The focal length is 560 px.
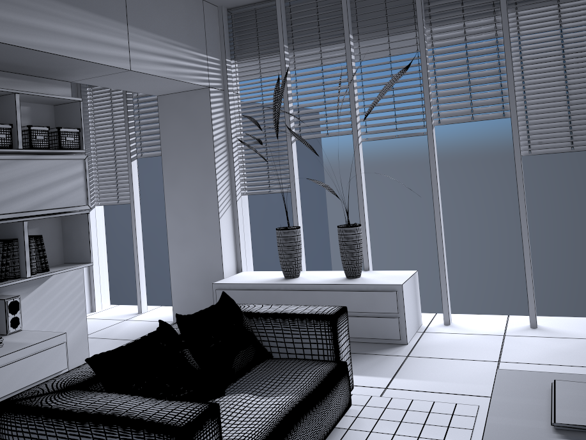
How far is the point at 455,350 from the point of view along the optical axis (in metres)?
4.14

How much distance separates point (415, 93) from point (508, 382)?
2.94 metres

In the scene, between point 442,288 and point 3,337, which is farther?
point 442,288

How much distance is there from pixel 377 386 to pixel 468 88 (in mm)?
2545

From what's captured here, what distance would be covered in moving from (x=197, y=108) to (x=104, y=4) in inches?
59.1

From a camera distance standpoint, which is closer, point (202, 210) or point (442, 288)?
point (442, 288)

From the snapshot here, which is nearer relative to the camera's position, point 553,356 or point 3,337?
point 3,337

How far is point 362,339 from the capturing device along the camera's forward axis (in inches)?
177

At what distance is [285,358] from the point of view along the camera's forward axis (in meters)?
3.26

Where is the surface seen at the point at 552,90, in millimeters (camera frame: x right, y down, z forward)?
(2042, -1017, 4383)

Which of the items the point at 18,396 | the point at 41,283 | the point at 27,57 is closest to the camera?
the point at 18,396

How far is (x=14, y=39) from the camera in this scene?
3.22 meters

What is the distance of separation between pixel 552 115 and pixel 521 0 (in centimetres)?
95

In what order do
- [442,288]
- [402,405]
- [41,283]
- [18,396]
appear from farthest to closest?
[442,288], [41,283], [402,405], [18,396]

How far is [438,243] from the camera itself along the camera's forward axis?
15.6ft

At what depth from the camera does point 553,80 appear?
14.3 ft

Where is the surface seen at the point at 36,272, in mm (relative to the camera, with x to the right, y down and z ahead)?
(-1732, 348, 3827)

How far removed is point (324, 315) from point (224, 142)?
269cm

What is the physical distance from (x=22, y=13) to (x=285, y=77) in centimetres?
211

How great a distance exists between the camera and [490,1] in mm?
4483

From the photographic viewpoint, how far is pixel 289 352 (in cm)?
326

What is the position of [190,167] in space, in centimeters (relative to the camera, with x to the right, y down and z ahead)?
(-98, -50, 535)

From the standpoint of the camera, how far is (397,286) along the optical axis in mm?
4336
